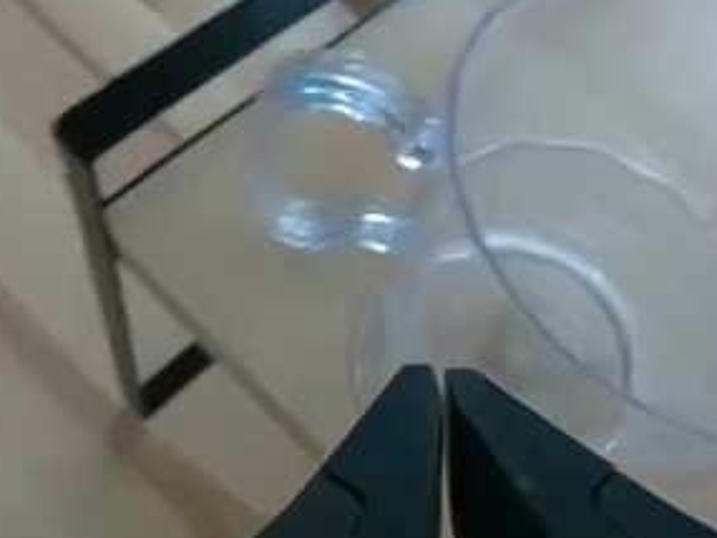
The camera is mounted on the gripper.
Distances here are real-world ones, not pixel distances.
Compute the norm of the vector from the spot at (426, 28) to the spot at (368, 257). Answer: Around 6.9 cm.
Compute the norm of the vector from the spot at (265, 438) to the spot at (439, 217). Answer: Around 15.2 cm.
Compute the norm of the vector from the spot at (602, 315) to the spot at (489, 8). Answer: Around 8.9 cm.
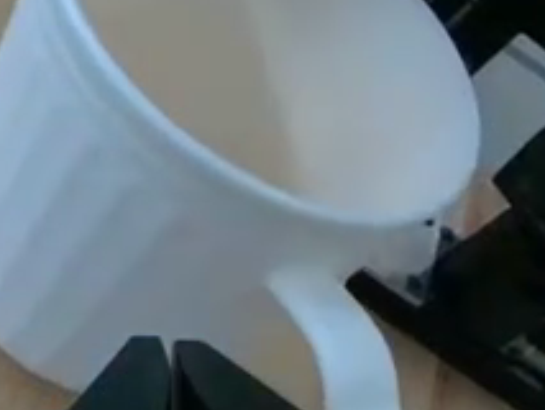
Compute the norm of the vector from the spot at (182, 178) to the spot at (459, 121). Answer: Around 6.1 cm.
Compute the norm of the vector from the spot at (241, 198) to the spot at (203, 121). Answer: Around 5.1 cm.
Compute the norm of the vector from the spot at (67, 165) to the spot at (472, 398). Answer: Around 40.5 cm.
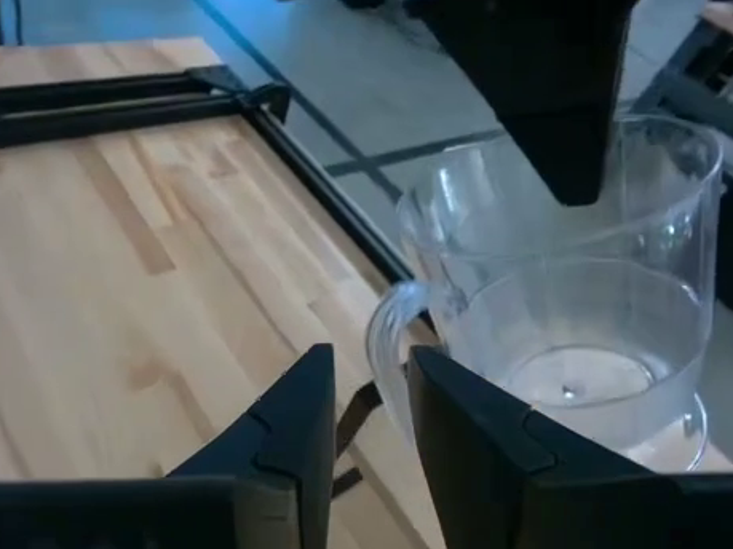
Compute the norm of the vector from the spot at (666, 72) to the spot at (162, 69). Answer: Around 274.9 cm.
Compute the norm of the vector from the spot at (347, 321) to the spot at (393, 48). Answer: Around 301.2 cm.
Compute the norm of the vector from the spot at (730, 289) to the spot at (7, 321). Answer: Around 270.8 cm.
